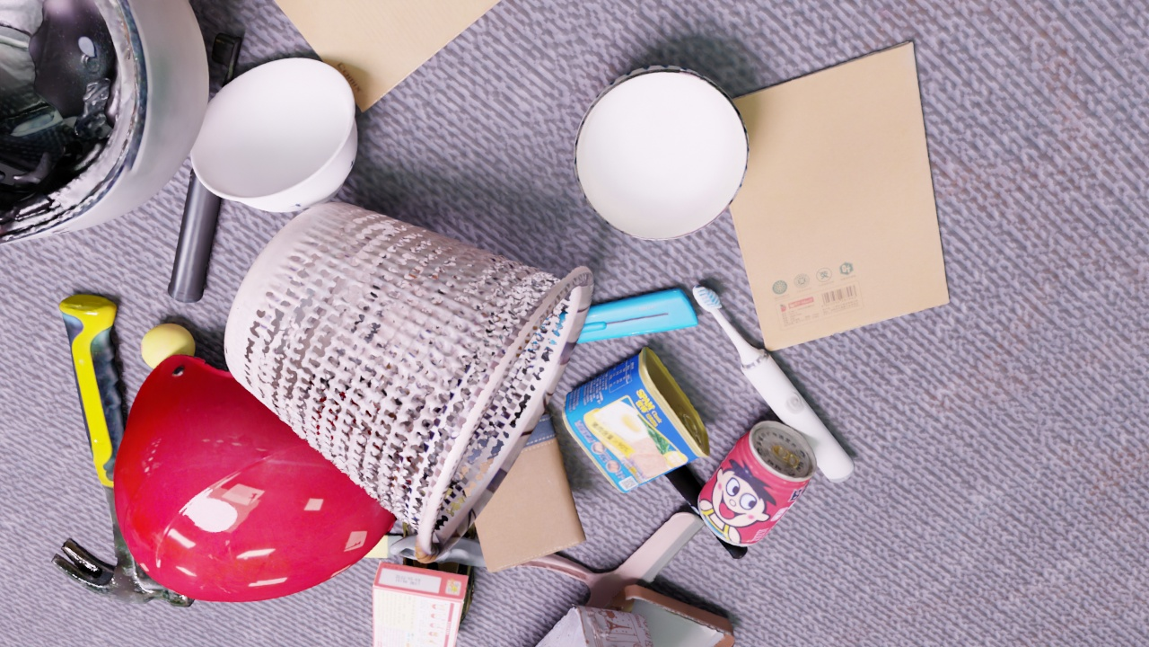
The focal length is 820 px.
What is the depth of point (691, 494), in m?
0.731
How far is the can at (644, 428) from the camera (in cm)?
68.4
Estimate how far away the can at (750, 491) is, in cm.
68.9
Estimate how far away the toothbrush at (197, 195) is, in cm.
61.6
